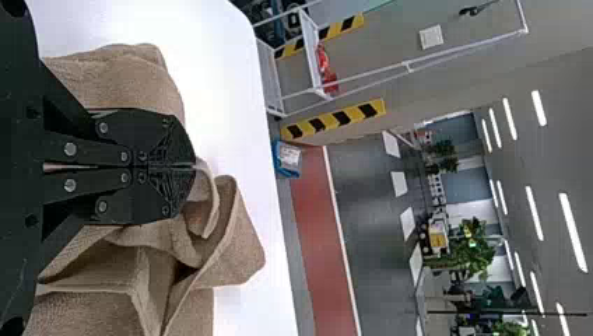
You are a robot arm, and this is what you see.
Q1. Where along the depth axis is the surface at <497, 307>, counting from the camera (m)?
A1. about 5.29 m

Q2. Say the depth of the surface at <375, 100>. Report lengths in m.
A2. about 2.01 m

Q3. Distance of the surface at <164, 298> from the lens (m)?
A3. about 0.28 m

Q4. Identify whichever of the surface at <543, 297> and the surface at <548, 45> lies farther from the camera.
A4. the surface at <543, 297>

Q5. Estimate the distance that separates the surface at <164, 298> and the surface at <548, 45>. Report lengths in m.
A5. about 2.11 m

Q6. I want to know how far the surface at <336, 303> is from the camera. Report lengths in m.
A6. about 2.61 m

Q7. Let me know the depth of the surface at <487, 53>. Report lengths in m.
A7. about 1.72 m

